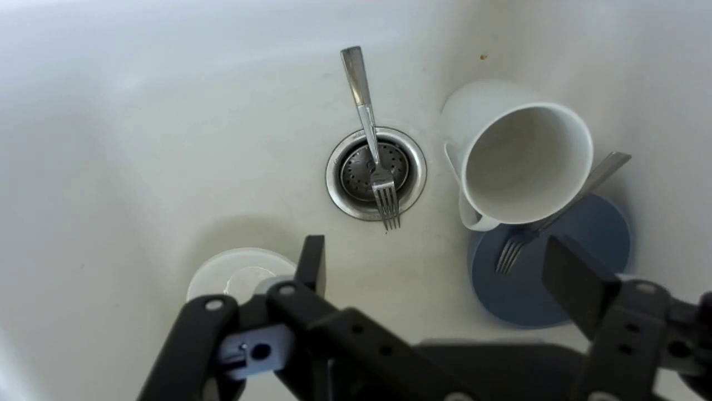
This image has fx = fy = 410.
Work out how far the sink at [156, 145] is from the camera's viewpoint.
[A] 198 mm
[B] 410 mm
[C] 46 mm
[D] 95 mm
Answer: B
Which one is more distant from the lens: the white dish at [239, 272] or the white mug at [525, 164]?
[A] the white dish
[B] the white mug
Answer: A
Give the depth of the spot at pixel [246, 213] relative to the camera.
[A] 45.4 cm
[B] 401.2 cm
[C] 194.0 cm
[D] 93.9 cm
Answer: A
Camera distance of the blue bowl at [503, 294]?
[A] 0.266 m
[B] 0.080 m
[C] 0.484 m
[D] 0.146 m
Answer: C
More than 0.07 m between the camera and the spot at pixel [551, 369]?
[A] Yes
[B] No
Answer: A
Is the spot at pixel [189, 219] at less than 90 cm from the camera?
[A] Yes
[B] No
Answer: A
